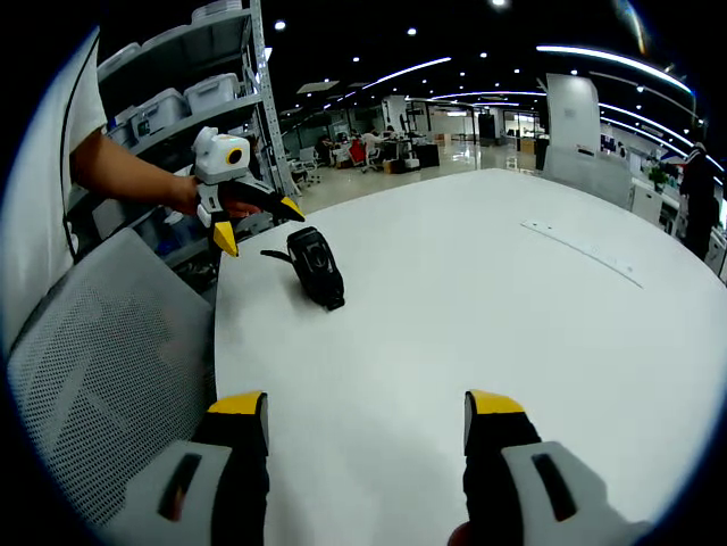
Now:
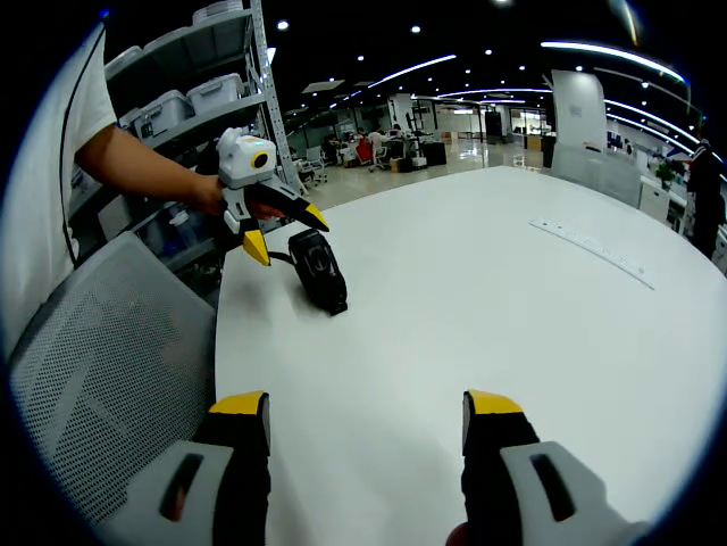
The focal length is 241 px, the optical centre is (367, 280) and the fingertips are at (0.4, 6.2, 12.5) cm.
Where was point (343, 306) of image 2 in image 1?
[340, 301]
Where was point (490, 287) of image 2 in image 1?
[481, 285]
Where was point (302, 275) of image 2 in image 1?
[300, 272]
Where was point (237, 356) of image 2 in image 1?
[236, 353]
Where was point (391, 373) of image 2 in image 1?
[387, 368]
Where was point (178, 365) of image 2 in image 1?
[176, 361]
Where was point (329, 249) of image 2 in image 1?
[327, 246]
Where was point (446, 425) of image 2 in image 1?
[443, 426]
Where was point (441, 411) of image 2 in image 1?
[436, 411]
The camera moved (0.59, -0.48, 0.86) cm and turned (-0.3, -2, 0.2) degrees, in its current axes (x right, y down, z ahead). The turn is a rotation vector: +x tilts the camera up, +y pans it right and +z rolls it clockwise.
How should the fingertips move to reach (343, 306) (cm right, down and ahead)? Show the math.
Same point in image 1: (340, 301)
Lens distortion: small
With the camera's turn undone = (340, 301) rotated by (0.3, 2, -0.2) degrees = (349, 300)
Parallax in x = 349 - 343 = 6 px, too small to triangulate
Depth ~ 28.3 cm
Right of the camera = (x - centre x) * depth / focal length = (343 - 367) * 28.3 / 241 = -2.8 cm
Down from the camera = (y - centre y) * depth / focal length = (306 - 280) * 28.3 / 241 = 3.1 cm
Offset = (right, down, depth) - fingertips = (-2.8, 3.1, 28.3) - (0.4, 6.2, 12.5) = (-3.2, -3.1, 15.8) cm
Between the fingers? no
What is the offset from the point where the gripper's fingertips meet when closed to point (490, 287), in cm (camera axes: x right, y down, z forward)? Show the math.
Same point in image 1: (481, 285)
Lens distortion: small
With the camera's turn undone = (481, 285) rotated by (0.3, 2, -0.2) degrees = (491, 283)
Parallax in y = 283 - 287 = -4 px, too small to triangulate
Depth ~ 27.3 cm
Right of the camera ~ 15.2 cm
Down from the camera ~ 0.8 cm
Offset = (right, down, depth) - fingertips = (15.2, 0.8, 27.3) - (0.4, 6.2, 12.5) = (14.8, -5.4, 14.8) cm
Between the fingers? no
